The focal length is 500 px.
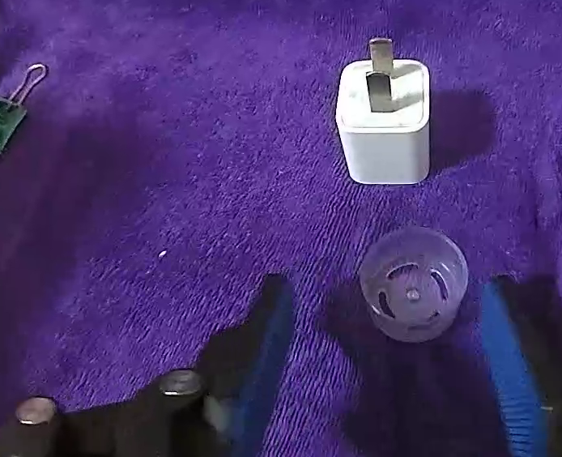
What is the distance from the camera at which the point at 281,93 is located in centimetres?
18.1

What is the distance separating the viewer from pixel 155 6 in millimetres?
213

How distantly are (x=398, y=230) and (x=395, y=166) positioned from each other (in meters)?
0.02

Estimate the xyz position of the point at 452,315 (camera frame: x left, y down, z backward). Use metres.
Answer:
(-0.046, 0.025, -0.129)

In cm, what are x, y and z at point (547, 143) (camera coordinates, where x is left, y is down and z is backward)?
(-8.1, -2.5, -13.5)

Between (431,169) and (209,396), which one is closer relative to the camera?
(209,396)

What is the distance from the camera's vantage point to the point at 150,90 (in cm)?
20.2

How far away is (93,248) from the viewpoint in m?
0.17

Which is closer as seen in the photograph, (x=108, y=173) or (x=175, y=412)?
(x=175, y=412)

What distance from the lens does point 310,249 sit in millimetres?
152

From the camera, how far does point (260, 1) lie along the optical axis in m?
0.19

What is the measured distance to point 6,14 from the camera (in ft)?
0.81

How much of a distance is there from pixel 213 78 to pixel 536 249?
0.14 meters

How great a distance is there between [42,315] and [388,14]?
16.9 cm

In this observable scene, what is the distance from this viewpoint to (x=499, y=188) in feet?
0.46

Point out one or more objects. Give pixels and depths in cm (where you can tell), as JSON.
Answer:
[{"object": "white charger plug", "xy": [385, 125], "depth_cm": 13.1}, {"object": "small clear plastic cap", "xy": [415, 287]}, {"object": "towel", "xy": [185, 113], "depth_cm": 19.0}]

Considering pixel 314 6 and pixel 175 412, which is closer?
pixel 175 412
